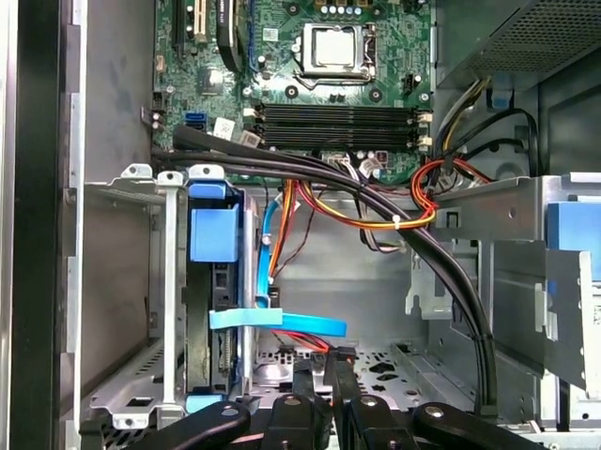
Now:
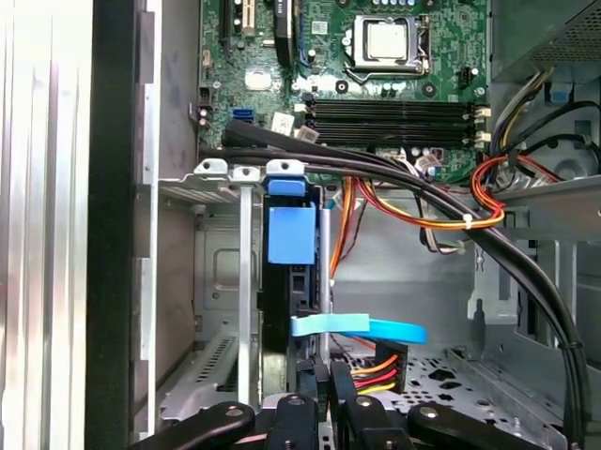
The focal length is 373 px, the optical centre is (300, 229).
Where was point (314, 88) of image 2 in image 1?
[264, 93]
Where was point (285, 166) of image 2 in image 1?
[206, 171]
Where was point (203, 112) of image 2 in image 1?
[155, 116]
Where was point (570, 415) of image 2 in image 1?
[479, 401]
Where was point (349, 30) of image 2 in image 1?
[299, 37]
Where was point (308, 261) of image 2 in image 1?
[228, 259]
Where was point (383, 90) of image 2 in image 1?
[331, 95]
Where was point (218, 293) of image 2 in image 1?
hidden
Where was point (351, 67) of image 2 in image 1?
[301, 72]
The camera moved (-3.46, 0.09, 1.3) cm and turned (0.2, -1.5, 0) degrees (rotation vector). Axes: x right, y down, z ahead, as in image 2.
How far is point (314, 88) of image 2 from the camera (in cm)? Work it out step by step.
Same point in image 1: (264, 93)
Lens distortion: small
Without the rotation = (264, 93) rotated by (-0.2, 1.5, 0) degrees = (274, 95)
Shift in x = 274 - 314 = -40 px
Pixels from centre = 274 - 300 = -26 px
Depth = (focal length * move right - pixels from centre * move ahead) / shift = (373 * (-3.46) - (-26) * 1.3) / (-40) = (-1290.58 - (-33.8)) / (-40) = -1256.78 / (-40) = 31.4 cm
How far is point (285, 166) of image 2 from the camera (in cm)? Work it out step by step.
Same point in image 1: (206, 171)
Lens distortion: small
Without the rotation = (206, 171) rotated by (-0.2, 1.5, 0) degrees = (216, 173)
Shift in x = 216 - 285 = -69 px
Pixels from centre = 216 - 300 = -84 px
Depth = (focal length * move right - pixels from centre * move ahead) / shift = (373 * (-3.46) - (-84) * 1.3) / (-69) = (-1290.58 - (-109.2)) / (-69) = -1181.38 / (-69) = 17.1 cm
